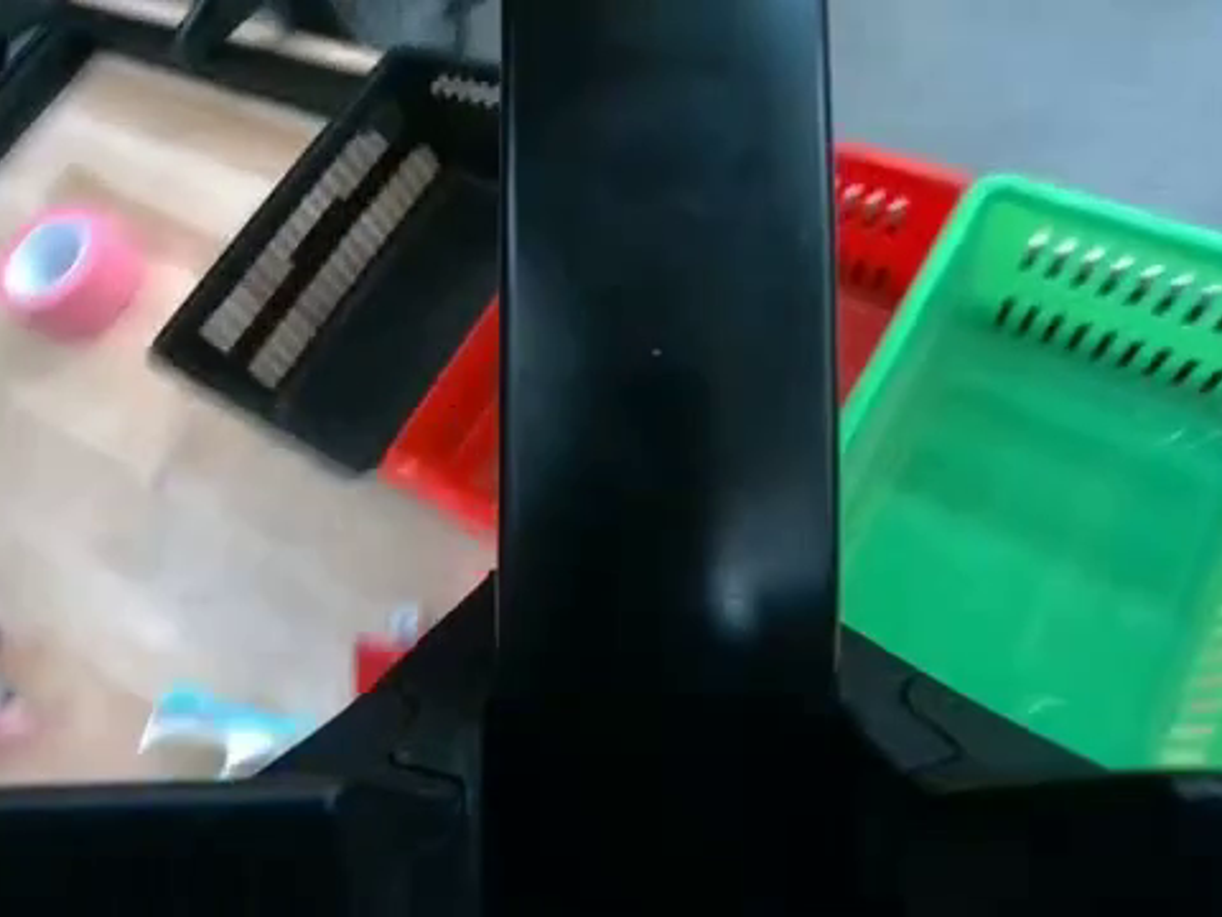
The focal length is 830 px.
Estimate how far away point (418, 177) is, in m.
0.341
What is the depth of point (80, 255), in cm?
37.3
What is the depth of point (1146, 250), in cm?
20.9
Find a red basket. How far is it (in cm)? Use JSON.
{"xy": [899, 192], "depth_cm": 23.6}
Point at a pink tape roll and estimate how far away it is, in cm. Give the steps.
Location: (72, 263)
Endpoints: (23, 320), (117, 226)
Size in the image = √((117 − 23)² + (320 − 226)²) = 133 px
True size ≈ 5.8 cm
Depth = focal length × true size ÷ size in the image = 830 × 5.8 ÷ 133 = 36.2 cm
